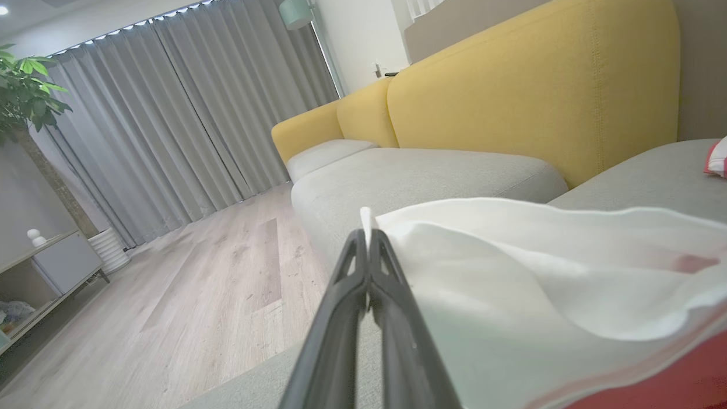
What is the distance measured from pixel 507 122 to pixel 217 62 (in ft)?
10.670

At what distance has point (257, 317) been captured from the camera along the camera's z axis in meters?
1.088

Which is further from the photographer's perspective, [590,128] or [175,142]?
[175,142]

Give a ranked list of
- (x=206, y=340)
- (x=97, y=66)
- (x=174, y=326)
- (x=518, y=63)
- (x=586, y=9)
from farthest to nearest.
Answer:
(x=97, y=66) > (x=174, y=326) > (x=206, y=340) > (x=518, y=63) > (x=586, y=9)

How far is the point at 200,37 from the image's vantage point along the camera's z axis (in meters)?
2.963

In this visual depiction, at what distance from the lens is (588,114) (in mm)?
603

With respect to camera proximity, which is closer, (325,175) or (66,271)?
(325,175)

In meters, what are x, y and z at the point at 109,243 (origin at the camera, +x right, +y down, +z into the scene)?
(-2.267, 0.347, 2.469)

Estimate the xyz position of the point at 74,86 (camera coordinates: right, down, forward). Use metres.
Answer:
(-2.861, -1.178, 2.732)

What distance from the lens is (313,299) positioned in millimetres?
1074

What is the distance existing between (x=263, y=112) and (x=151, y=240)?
6.398 feet

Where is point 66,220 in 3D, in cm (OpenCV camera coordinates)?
(-262.0, 14.2, 240.9)

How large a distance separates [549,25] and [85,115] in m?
3.930

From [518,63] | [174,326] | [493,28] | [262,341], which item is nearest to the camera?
[518,63]

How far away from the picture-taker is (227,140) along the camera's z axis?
3246mm

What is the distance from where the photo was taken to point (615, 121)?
59.1 cm

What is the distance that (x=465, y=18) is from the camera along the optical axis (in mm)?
1207

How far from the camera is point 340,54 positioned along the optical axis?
2790 millimetres

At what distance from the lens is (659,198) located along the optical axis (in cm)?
34.0

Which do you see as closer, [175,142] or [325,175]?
[325,175]

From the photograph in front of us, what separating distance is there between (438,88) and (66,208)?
10.244ft

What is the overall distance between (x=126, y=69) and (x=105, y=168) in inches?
40.97

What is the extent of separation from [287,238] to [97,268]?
1.677 m
